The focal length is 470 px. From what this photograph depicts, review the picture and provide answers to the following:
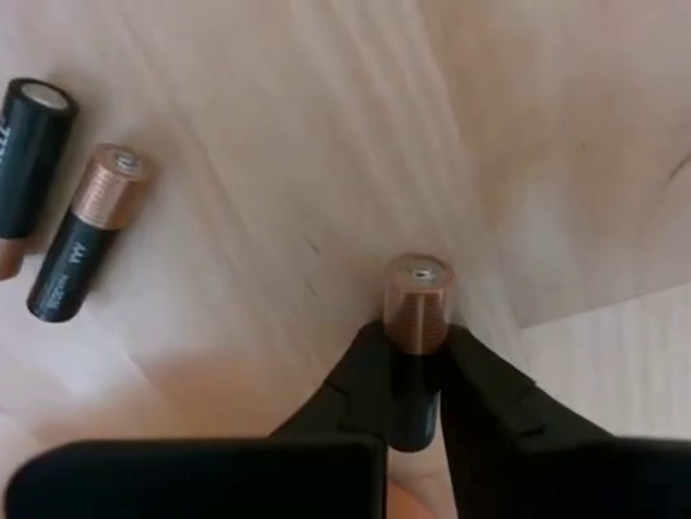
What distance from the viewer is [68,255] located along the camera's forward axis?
90 millimetres

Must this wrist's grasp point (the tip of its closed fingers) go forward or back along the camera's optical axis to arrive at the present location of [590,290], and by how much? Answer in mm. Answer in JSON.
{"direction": "back", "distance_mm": 18}

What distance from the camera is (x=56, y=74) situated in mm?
81

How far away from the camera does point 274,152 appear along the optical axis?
84 mm

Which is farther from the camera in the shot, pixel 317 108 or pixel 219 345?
pixel 219 345

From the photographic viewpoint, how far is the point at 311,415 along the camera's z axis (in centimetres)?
6.5

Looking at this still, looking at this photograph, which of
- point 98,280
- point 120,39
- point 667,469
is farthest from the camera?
point 98,280

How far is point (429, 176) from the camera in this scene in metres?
0.08

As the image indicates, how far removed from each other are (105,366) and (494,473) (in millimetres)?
94

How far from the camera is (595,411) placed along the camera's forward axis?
0.11 m

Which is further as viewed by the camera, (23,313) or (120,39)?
(23,313)

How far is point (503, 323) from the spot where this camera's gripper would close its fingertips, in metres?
0.02

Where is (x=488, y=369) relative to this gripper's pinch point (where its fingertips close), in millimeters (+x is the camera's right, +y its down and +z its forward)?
(8, 0, -28)

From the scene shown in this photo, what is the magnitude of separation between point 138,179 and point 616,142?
8.3 cm

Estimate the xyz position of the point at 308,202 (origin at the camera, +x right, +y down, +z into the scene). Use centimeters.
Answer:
(-0.7, -1.1, 8.8)

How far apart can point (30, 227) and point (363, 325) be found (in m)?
0.07

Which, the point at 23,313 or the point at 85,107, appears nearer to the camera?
the point at 85,107

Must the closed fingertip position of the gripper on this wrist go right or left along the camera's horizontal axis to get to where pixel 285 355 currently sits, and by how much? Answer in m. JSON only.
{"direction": "left", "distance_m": 0.031}

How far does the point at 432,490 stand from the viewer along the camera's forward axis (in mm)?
127

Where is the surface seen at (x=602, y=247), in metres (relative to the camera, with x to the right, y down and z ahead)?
(0.049, -0.002, 0.085)

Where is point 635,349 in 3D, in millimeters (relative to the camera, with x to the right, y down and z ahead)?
(62, 19, 97)

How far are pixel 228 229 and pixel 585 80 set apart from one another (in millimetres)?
68

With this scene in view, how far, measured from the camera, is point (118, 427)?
0.13m

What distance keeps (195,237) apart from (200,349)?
0.03 m

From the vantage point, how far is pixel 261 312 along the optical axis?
103 millimetres

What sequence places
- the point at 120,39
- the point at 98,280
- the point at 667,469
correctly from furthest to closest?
the point at 98,280 > the point at 120,39 > the point at 667,469

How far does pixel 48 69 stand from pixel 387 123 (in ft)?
0.19
